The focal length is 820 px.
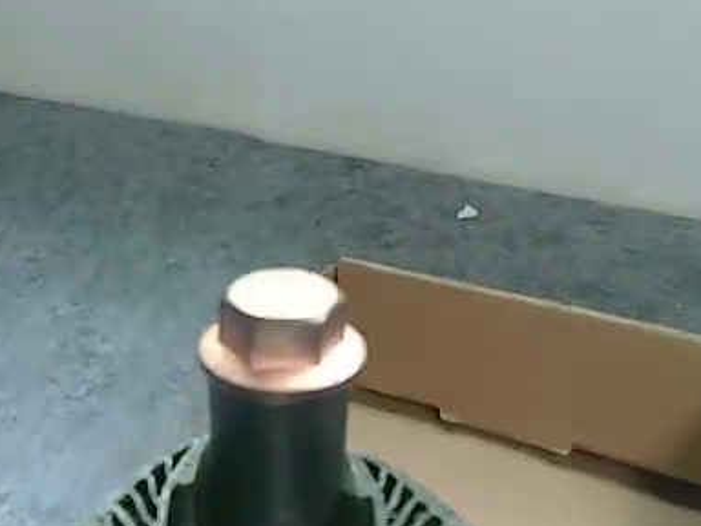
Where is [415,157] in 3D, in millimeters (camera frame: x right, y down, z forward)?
(37, -59, 471)

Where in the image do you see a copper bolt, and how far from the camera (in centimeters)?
(282,326), 10.0 centimeters

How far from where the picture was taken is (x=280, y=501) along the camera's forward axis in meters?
0.107

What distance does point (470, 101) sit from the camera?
0.436 m

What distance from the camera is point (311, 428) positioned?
10.3 cm

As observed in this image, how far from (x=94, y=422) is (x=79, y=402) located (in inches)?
0.59

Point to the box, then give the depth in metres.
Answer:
(544,368), 0.294 metres

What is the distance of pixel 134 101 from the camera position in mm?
536

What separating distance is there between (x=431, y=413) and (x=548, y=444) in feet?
0.152

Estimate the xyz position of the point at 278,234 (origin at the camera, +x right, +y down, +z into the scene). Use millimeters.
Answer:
(-37, -15, 426)

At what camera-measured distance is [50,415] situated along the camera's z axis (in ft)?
1.104

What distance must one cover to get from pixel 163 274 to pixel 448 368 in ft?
0.539

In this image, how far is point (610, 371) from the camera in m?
0.285

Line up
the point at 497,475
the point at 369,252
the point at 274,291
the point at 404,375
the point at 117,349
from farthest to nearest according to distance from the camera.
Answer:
the point at 369,252 → the point at 117,349 → the point at 404,375 → the point at 497,475 → the point at 274,291

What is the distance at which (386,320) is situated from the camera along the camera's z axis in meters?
0.316

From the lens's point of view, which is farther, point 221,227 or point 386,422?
point 221,227

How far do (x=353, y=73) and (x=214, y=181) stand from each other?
98mm

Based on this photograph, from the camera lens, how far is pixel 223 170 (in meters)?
0.478

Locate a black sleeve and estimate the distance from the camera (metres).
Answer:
(274, 495), 0.106 metres

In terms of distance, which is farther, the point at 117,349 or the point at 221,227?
the point at 221,227
